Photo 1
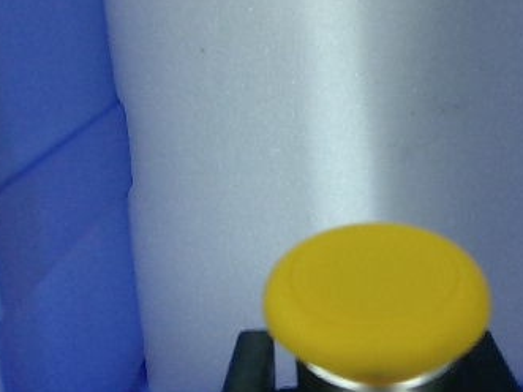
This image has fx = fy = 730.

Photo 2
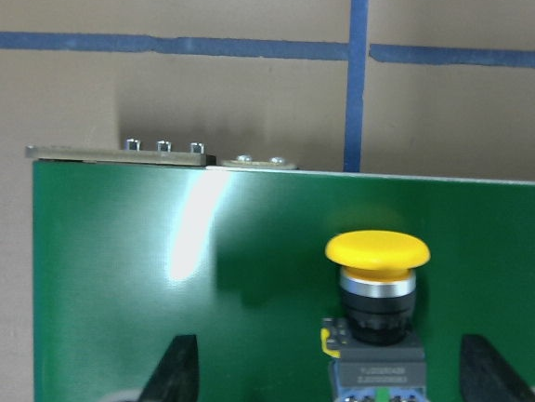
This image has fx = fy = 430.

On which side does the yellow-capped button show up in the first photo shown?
Right.
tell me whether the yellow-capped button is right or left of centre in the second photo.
Right.
